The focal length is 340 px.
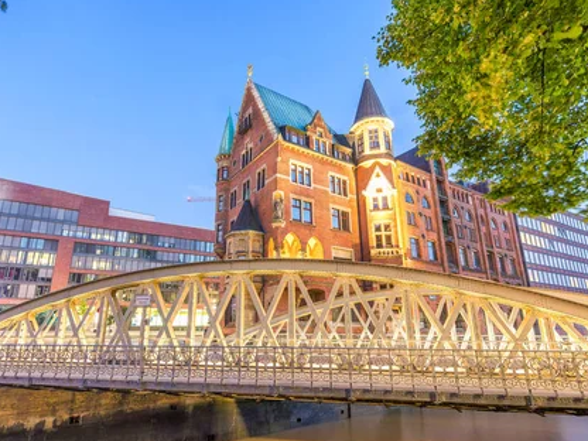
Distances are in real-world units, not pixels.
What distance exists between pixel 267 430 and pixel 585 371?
19.3m

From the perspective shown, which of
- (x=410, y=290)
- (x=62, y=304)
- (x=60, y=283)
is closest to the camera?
(x=410, y=290)

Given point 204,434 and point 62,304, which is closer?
point 62,304

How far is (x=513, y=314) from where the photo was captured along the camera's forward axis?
1260 cm

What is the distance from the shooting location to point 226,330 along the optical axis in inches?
1109

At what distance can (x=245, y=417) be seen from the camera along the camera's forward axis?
830 inches

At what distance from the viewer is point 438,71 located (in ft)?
29.4

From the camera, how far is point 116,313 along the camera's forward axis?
13.2 m

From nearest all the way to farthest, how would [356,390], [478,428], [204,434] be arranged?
1. [356,390]
2. [204,434]
3. [478,428]

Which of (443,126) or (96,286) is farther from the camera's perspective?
(96,286)

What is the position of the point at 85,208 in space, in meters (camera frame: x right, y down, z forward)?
(-40.05, -2.18, 63.00)

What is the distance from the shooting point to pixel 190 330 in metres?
13.5

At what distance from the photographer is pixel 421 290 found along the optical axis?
42.3 ft

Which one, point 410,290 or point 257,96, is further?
point 257,96

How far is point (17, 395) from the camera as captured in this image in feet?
45.1

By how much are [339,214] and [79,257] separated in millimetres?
53110

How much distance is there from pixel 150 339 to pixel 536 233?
62284 mm

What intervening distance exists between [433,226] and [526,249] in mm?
27332

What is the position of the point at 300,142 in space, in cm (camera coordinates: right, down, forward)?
(40, -677, 3052)

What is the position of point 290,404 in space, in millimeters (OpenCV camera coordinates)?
(-337, 13131, 23462)

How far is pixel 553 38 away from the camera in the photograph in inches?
213

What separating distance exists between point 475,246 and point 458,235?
354cm

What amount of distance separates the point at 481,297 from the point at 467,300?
521 millimetres
